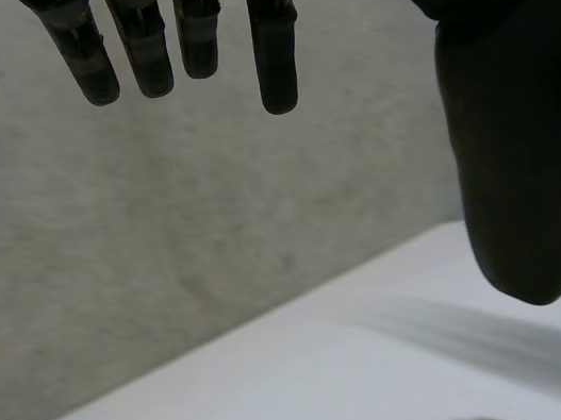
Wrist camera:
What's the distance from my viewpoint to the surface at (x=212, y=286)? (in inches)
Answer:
28.1 inches
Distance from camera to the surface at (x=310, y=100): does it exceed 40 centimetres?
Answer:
yes
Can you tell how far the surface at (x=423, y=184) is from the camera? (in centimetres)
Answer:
96.8 centimetres
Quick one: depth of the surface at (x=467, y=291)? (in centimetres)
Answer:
65.4 centimetres
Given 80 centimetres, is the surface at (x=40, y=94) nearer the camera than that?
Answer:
yes
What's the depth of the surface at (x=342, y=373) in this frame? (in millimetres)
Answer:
530 millimetres
